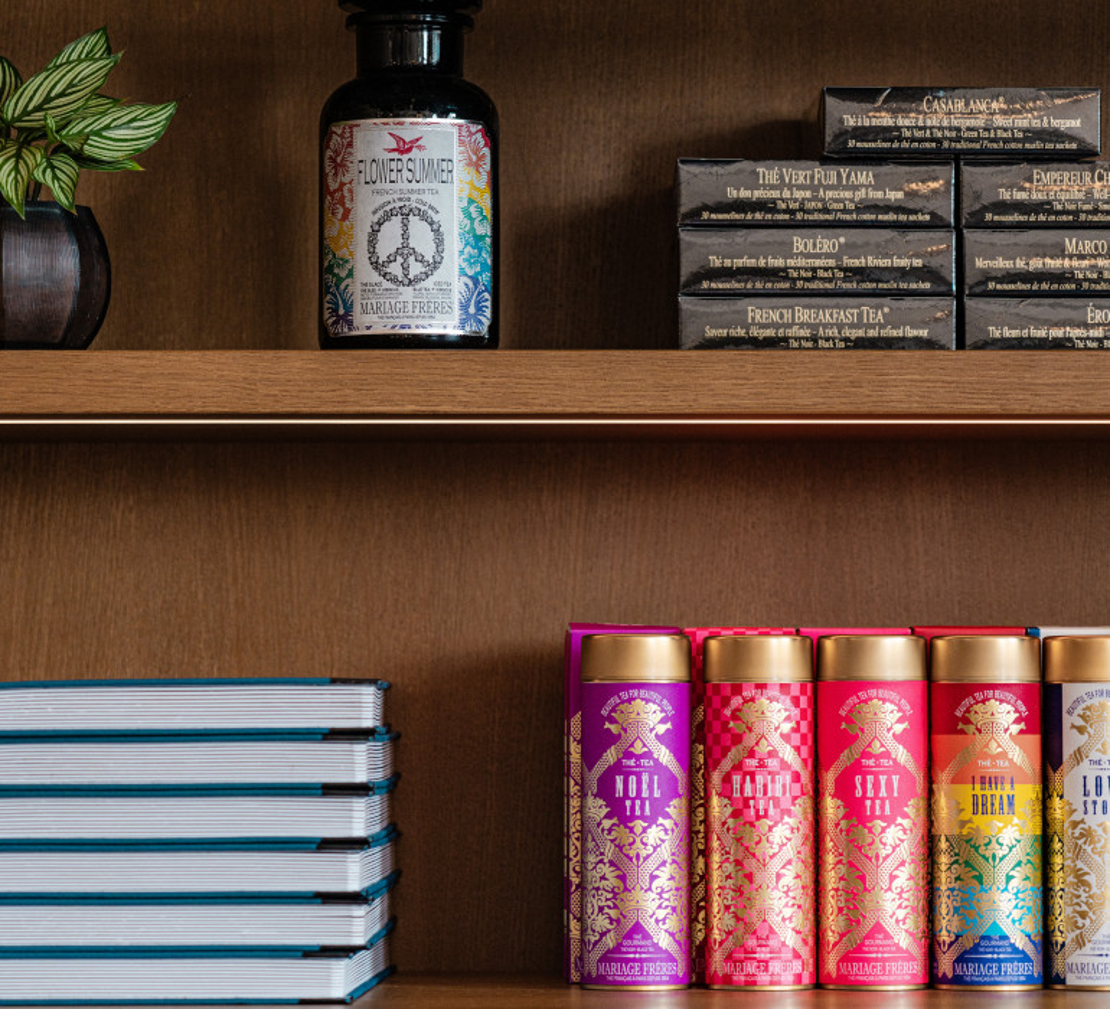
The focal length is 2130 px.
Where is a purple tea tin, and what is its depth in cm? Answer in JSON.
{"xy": [635, 810], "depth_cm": 120.4}
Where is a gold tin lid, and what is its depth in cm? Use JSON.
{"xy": [871, 658], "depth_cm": 121.0}
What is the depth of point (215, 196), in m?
1.353
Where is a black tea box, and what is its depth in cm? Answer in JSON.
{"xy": [816, 193], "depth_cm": 120.8}
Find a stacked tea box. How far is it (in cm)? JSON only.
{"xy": [816, 255], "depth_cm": 120.3}
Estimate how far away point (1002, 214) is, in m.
1.209
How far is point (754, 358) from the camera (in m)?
1.163
